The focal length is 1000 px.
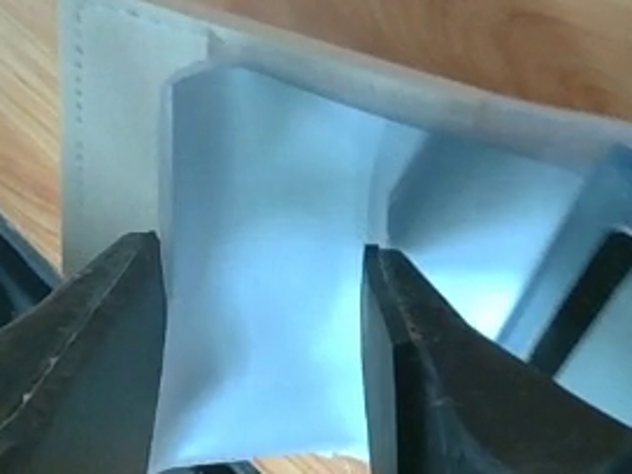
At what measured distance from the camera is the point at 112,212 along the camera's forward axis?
15.4 centimetres

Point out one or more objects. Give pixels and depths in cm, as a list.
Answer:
- pale blue inner panel (266, 214): 14.7 cm

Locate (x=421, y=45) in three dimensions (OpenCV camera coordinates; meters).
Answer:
(0.017, -0.031, 0.156)

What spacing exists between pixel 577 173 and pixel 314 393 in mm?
63

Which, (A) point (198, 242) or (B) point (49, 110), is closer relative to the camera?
(A) point (198, 242)

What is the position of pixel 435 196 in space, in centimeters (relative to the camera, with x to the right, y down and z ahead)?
(1.7, -0.6, 14.3)

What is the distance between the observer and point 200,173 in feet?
0.460

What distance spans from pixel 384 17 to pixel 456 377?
0.082 metres

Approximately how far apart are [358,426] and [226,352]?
0.032 m

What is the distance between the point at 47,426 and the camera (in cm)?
8.4

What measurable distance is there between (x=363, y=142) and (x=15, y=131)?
0.191m

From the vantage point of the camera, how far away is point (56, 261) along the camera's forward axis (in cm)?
32.6

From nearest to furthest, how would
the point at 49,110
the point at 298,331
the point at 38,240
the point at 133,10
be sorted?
the point at 133,10 < the point at 298,331 < the point at 49,110 < the point at 38,240

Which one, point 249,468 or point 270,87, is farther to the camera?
point 249,468

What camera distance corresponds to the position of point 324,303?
160 mm

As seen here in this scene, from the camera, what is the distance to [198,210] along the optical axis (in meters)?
0.145

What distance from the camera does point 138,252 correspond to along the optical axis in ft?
0.455

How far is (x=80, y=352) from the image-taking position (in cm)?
10.0
